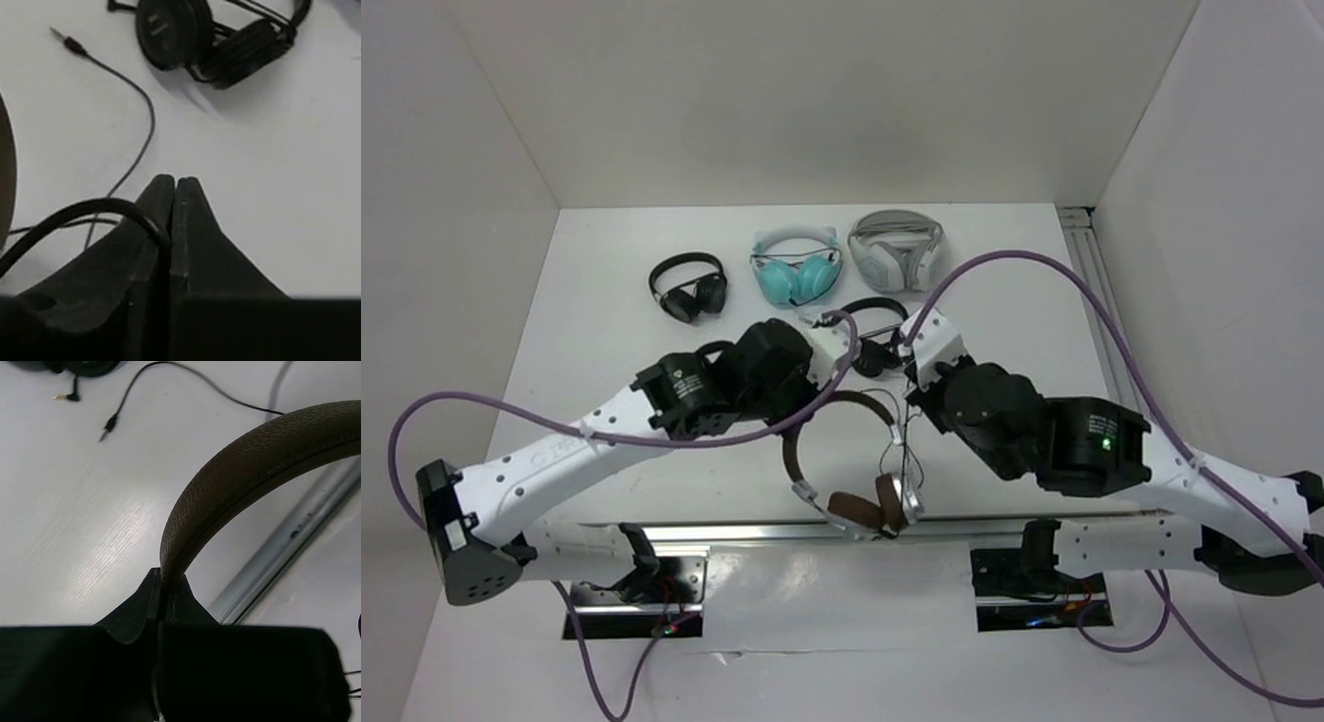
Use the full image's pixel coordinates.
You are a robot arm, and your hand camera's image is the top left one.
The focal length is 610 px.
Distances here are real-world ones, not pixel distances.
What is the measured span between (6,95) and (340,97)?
0.940 feet

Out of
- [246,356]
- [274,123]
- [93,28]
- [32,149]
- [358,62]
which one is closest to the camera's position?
[246,356]

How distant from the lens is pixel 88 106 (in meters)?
0.470

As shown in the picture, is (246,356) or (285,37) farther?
(285,37)

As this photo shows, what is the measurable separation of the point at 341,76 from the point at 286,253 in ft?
0.555

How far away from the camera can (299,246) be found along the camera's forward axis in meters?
0.505

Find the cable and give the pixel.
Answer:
[48,221]

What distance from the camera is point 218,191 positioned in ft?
1.612

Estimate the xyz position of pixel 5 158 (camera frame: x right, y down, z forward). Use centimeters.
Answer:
(-6.3, -0.8, 22.1)

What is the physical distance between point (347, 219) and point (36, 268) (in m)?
0.258

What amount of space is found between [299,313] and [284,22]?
0.465m

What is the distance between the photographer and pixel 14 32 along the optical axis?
0.462 m

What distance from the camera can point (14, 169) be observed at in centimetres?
23.0

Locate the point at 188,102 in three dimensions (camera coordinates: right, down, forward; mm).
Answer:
(7, -65, 496)

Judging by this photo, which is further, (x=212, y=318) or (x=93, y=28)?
(x=93, y=28)

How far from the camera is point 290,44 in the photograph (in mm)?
479

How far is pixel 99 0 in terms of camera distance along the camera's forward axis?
48.6 cm

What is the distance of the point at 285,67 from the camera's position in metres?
0.529
